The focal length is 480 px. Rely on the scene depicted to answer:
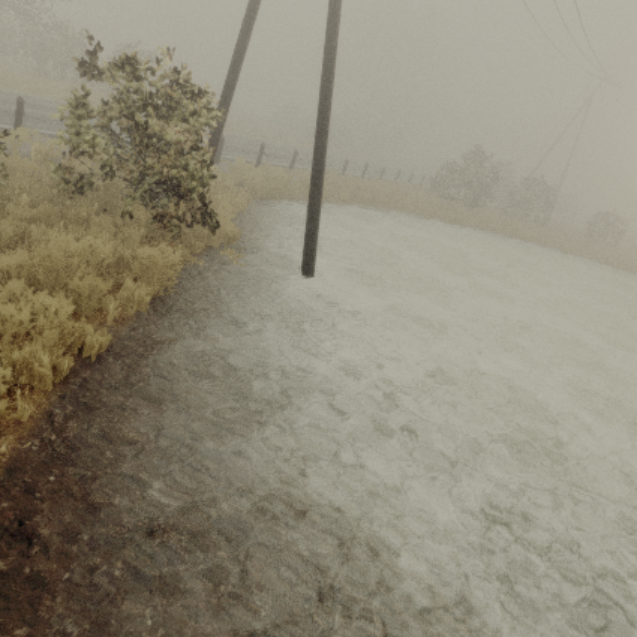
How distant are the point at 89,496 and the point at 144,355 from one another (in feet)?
6.67

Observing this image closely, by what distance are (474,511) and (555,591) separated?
847mm

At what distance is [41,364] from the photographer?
4.13 m

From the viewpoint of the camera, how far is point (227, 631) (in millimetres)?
3118

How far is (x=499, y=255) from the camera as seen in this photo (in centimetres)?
2127

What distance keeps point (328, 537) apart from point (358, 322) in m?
4.90

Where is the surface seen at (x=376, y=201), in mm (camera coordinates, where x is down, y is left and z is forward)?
(-5545, -2600, 22569)

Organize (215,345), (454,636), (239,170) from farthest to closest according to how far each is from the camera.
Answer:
(239,170)
(215,345)
(454,636)

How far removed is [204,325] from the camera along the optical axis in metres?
6.44

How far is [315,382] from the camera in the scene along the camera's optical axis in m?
6.26

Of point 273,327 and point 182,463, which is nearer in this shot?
point 182,463

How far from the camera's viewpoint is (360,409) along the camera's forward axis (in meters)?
6.12

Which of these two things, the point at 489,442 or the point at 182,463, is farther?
the point at 489,442

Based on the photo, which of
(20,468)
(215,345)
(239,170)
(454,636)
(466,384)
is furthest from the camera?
(239,170)

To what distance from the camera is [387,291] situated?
36.2ft

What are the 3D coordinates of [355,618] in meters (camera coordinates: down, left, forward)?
(2.07, -0.23, 3.61)

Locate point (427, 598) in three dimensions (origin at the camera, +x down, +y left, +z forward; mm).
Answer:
(2127, -798, 4032)

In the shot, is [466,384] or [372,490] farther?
[466,384]

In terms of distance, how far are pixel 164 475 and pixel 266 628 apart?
4.44 feet

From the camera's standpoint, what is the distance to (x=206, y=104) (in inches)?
312

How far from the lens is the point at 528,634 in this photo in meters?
4.15

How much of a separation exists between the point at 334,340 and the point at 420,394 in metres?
1.46
